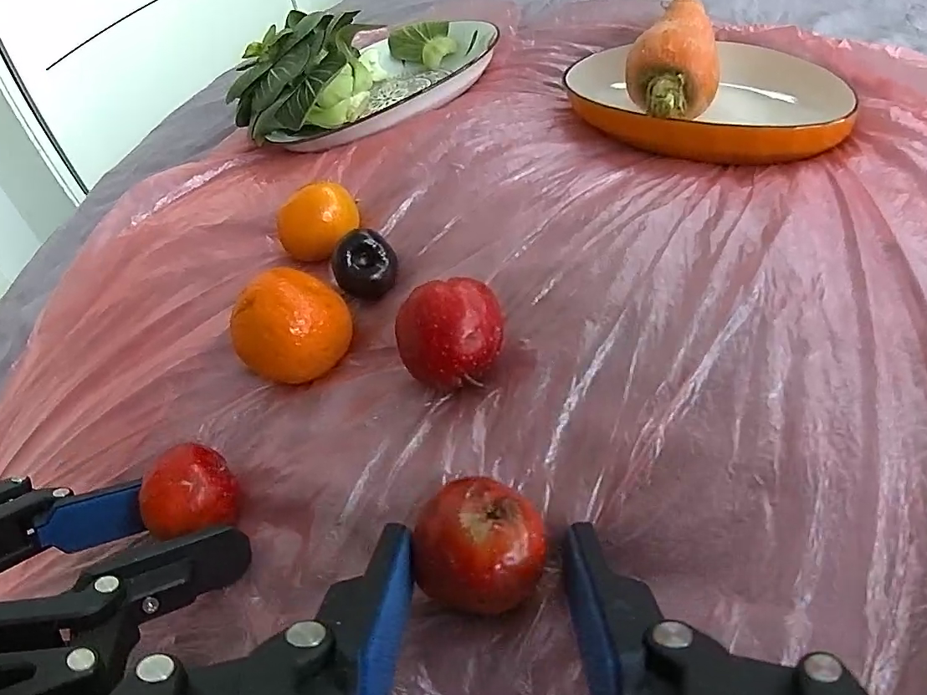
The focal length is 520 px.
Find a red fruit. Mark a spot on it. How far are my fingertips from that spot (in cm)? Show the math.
Where the fingertips would meet: at (491, 545), depth ≈ 12.9 cm
Red fruit: at (477, 535), depth ≈ 10.5 cm
Ahead = object depth − fingertip depth = 10.5 − 12.9 = -2.4 cm
Right of the fingertips ≈ -0.3 cm
Down from the fingertips ≈ -0.9 cm
Distance = √(ahead² + right² + down²) = √((-2.4)² + (-0.3)² + (-0.9)²) = 2.6 cm
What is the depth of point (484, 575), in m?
0.10
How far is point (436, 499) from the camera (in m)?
0.11
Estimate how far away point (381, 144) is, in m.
0.26
